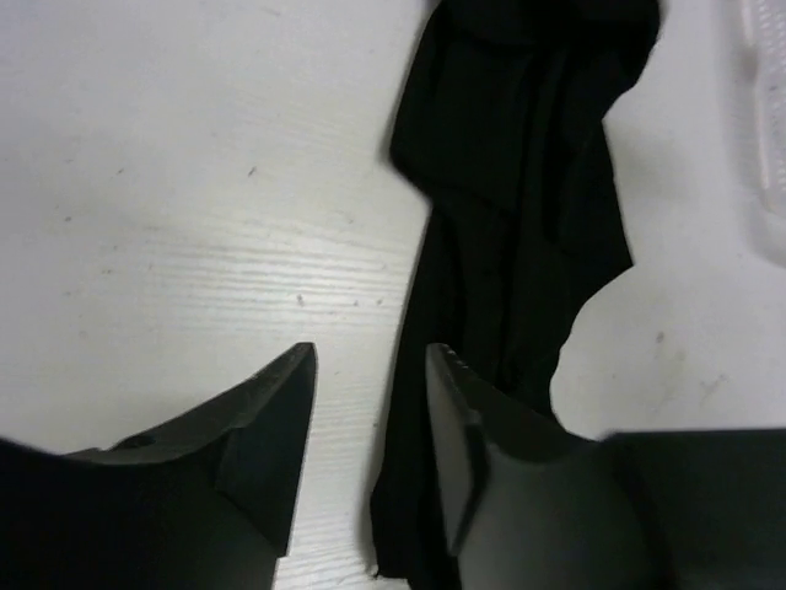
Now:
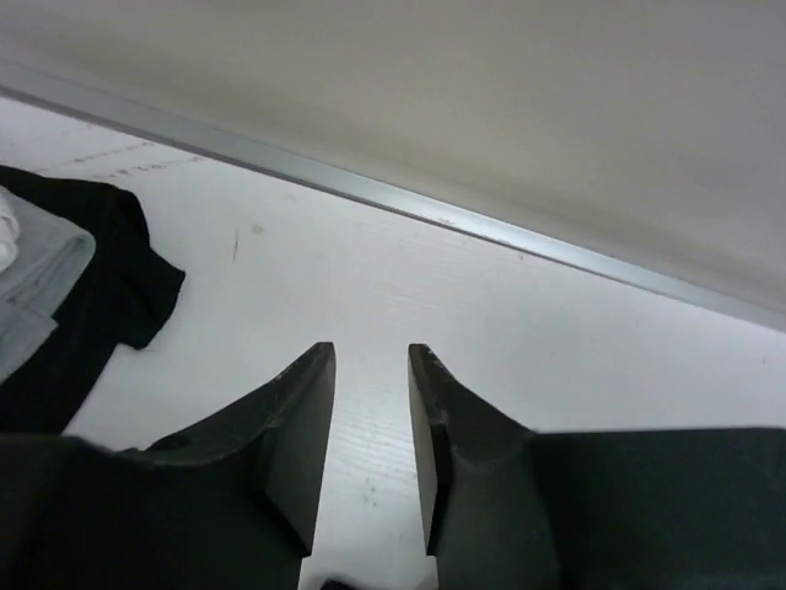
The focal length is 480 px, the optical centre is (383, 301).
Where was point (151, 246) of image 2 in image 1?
out of view
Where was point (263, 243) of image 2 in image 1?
out of view
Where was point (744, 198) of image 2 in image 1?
out of view
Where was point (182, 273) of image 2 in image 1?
out of view
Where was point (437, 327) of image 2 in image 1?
out of view
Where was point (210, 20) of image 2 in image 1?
out of view
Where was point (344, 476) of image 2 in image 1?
out of view
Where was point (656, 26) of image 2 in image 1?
out of view
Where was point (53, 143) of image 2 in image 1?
out of view
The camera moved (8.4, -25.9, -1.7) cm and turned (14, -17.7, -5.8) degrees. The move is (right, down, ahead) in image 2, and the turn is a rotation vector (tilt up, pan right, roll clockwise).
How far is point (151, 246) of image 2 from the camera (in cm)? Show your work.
In image 1: out of view, so can't triangulate
Depth by eye ≈ 33.1 cm
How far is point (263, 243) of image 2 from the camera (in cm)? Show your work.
In image 1: out of view, so can't triangulate
Depth by eye ≈ 35.1 cm
